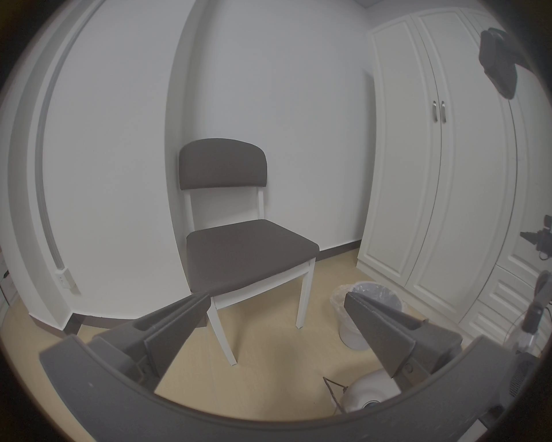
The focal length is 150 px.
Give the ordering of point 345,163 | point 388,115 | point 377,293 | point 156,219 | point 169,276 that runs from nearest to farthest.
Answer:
point 156,219, point 169,276, point 377,293, point 388,115, point 345,163

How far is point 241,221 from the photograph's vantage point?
78.9 centimetres

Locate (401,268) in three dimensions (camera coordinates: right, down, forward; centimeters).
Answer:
(73.8, 27.0, 68.7)

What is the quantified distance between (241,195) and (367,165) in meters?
1.032

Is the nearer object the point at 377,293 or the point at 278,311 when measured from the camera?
the point at 377,293

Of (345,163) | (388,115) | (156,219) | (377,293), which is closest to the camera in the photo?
(156,219)

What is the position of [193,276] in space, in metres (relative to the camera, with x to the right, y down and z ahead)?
(-0.188, 0.123, 0.301)

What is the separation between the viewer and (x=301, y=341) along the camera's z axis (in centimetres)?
53.4

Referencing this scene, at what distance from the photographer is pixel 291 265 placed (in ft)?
1.295

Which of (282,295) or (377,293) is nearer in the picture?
(377,293)

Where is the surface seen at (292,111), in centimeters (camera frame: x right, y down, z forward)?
(9.2, -61.2, 70.9)

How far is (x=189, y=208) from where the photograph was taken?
1.789 feet

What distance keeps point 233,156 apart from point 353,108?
0.963 meters

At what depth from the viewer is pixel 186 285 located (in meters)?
0.494

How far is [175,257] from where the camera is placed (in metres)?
0.443

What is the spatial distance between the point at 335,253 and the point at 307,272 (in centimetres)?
82.3

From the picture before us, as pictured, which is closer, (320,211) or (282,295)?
(282,295)

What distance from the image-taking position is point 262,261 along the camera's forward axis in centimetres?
38.4

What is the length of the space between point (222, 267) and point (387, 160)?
98.3 cm

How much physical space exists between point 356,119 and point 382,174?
1.609 ft

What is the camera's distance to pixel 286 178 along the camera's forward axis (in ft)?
2.710

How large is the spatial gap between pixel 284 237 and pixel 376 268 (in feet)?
2.534

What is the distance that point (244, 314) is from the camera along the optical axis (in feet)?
2.185
